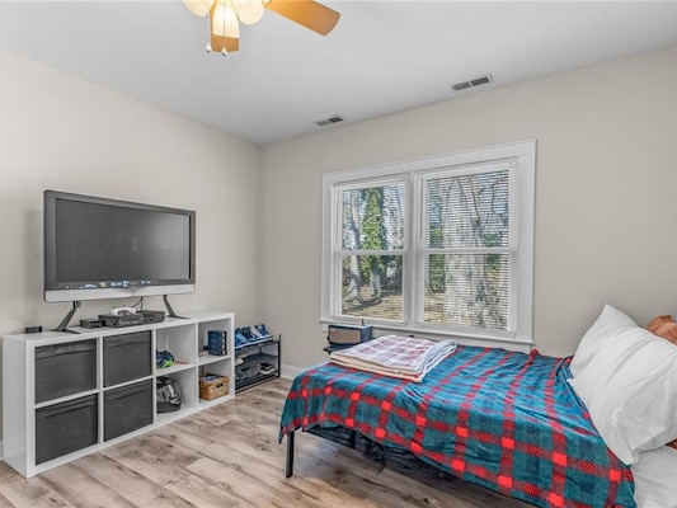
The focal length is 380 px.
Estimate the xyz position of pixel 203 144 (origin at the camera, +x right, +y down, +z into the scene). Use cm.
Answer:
(-134, -110, 378)

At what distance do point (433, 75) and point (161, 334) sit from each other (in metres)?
3.10

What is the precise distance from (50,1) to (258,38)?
108cm

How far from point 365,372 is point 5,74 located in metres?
3.01

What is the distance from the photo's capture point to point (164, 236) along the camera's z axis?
3.17 m

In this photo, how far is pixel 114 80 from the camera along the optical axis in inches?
114

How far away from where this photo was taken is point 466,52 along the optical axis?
2451mm

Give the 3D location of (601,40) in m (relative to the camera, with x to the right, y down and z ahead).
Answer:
(1.61, -1.31, 2.28)

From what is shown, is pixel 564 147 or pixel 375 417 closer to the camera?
pixel 375 417

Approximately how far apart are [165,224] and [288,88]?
1.51 m

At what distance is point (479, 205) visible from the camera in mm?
3064

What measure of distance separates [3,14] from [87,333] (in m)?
1.91

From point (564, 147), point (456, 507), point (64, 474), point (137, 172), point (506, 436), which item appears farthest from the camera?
point (137, 172)

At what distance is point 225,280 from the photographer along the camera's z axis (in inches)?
156

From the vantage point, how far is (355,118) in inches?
141

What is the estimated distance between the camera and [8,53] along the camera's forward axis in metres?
2.51

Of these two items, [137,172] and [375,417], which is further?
[137,172]

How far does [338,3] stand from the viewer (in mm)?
2002

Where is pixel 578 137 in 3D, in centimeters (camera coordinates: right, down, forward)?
(169, -82, 263)

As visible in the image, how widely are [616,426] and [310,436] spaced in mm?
1949

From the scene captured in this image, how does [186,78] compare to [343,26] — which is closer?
[343,26]

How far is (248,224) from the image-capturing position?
4247 millimetres

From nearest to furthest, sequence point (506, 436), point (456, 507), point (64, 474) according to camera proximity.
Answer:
point (506, 436) < point (456, 507) < point (64, 474)
